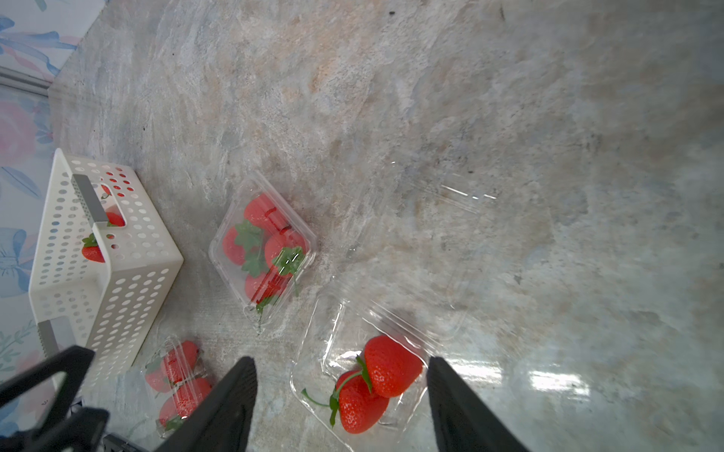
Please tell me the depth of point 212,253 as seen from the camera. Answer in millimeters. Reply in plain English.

Point 212,253 is at a depth of 269 millimeters.

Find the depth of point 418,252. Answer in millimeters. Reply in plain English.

From where the picture was taken, point 418,252 is about 196 millimeters away.

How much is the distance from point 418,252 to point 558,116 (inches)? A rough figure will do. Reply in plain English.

The actual distance between point 418,252 and point 558,116 is close to 5 inches.

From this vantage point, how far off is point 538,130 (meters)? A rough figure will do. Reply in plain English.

The depth of point 538,130 is 0.16 meters.

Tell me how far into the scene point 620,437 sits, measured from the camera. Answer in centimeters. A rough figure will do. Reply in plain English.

From the viewpoint of this photo, point 620,437 is 14 centimeters away.

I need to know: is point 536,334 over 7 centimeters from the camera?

yes

